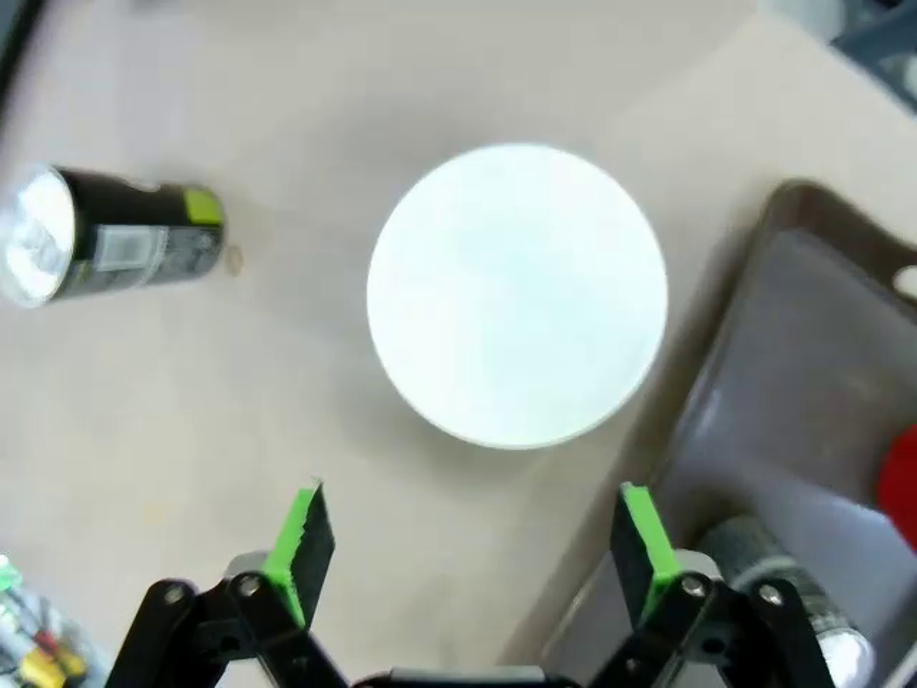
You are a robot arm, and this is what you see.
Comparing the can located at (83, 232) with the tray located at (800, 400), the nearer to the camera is the can.
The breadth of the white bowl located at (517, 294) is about 11.5 cm.
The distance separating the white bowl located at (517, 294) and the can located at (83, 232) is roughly 16.3 cm.
